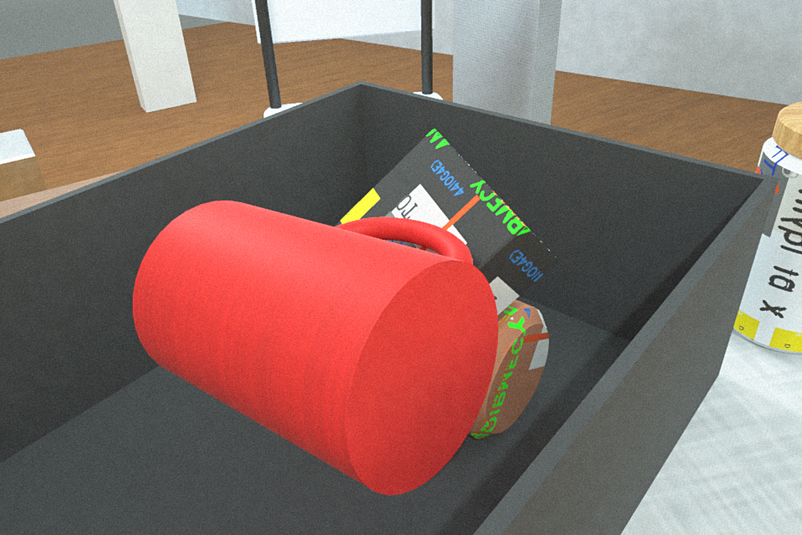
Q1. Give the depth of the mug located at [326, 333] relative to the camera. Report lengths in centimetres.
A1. 18.0 cm

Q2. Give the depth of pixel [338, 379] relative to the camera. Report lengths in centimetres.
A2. 17.4 cm

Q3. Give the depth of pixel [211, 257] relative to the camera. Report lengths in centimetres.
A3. 22.0 cm

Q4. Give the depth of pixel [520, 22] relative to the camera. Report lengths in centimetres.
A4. 176.4 cm

